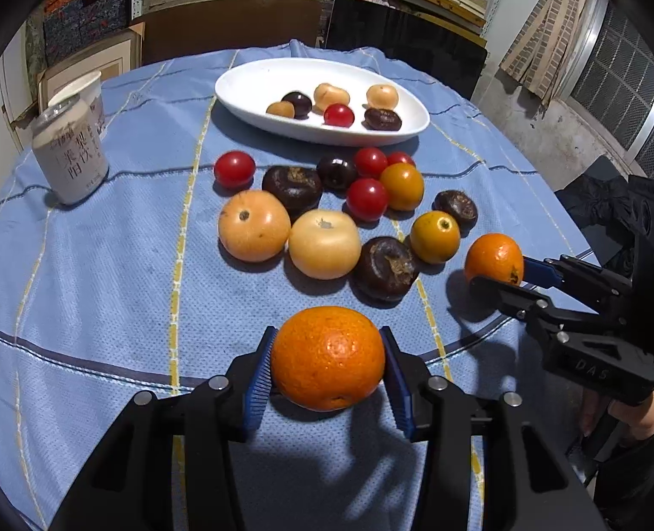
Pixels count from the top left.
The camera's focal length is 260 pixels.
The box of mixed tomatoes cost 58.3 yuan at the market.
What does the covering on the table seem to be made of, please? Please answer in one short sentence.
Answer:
It seems to be made of fabric.
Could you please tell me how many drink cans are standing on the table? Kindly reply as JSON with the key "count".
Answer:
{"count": 1}
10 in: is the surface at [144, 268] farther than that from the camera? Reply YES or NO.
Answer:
NO
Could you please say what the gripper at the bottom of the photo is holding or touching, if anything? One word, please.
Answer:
Orange
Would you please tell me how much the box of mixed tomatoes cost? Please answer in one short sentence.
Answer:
The box of mixed tomatoes cost 58.3 yuan.
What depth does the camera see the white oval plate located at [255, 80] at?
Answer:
11 in
